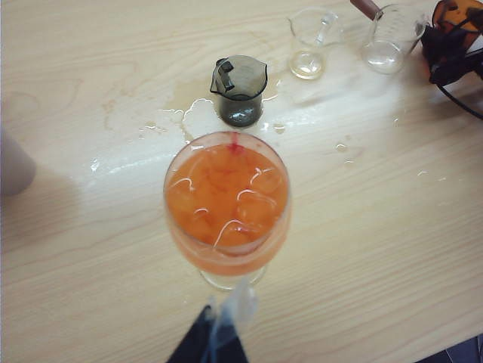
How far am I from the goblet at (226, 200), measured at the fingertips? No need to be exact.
About 10 cm
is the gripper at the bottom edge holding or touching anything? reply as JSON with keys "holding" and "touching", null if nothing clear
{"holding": null, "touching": null}
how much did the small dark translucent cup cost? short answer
can't tell from a photo
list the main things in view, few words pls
stemmed glass of orange drink, small dark cup, small clear glass pitchers, wooden table, spilled liquid, gripper tip
